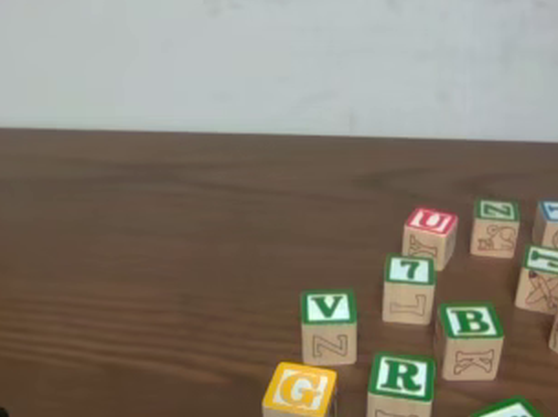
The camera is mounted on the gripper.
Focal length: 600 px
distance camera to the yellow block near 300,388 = 28 cm
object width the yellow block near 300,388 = 3 cm
